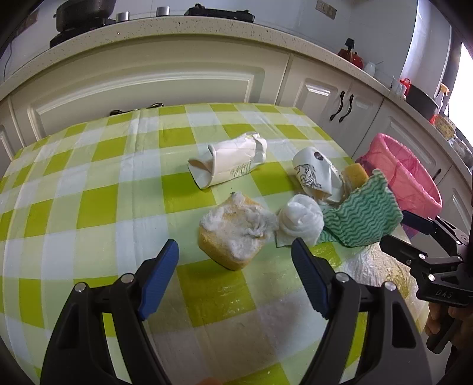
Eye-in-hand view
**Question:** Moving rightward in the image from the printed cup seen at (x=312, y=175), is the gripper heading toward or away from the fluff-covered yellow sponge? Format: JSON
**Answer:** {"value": "away from"}

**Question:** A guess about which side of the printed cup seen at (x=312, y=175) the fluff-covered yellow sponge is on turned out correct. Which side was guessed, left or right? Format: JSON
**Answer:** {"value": "left"}

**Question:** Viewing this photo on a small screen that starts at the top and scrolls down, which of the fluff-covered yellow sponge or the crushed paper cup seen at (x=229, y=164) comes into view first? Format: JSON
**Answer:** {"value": "the crushed paper cup"}

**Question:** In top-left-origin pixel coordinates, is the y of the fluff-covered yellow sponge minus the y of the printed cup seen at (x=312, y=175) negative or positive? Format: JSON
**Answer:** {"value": "positive"}

